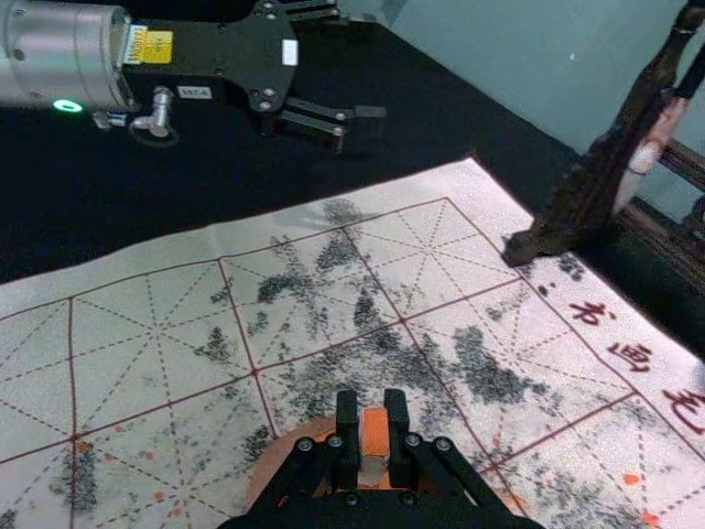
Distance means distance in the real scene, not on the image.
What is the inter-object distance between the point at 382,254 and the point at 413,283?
35mm

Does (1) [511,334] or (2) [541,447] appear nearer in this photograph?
(2) [541,447]

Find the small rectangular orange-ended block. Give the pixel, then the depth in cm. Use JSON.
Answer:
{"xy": [375, 431], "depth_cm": 14.9}

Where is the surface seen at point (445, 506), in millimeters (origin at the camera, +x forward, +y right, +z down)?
(105, 23, 59)

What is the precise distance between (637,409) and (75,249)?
15.09 inches

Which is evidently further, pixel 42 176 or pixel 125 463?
pixel 42 176

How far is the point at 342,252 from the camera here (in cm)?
32.5

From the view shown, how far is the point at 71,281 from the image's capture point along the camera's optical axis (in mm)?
299

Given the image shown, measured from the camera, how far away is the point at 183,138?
0.424 metres

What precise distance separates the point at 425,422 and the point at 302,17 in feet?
0.822

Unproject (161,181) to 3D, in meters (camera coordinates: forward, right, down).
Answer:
(0.377, -0.164, -0.073)

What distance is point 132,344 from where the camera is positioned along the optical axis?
267 millimetres

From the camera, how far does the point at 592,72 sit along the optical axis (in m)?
0.386

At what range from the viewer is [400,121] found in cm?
46.0

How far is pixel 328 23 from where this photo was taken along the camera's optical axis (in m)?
0.270

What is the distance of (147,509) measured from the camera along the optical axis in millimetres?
206

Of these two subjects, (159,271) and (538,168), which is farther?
(538,168)

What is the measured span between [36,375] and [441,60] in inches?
21.64
